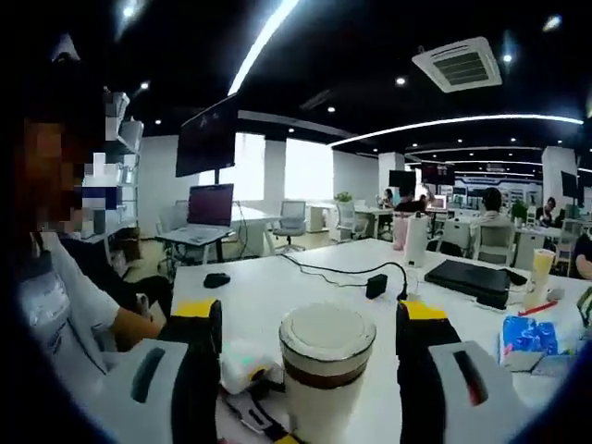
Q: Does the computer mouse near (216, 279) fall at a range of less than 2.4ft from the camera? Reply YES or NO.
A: YES.
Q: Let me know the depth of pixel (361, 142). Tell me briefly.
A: 19.4ft from the camera.
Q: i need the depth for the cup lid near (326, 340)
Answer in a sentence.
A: The cup lid near (326, 340) sits about 0.3ft away.
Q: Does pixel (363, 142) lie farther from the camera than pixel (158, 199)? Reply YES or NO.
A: YES.
